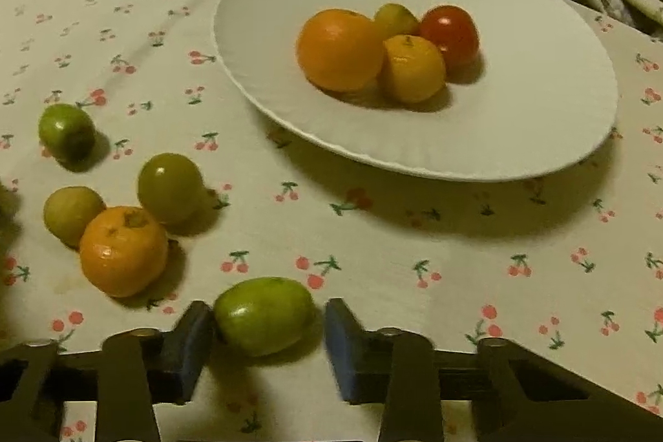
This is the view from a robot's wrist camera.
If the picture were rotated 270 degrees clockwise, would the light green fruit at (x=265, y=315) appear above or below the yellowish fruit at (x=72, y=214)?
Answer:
above
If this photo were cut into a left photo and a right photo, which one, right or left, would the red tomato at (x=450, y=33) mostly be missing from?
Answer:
left
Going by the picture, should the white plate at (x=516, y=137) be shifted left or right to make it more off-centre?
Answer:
right
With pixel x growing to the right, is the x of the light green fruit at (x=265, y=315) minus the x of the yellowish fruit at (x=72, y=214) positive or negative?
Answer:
positive
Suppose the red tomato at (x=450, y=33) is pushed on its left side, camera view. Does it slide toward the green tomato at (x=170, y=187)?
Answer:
no
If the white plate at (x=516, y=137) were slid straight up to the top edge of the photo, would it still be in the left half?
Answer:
no
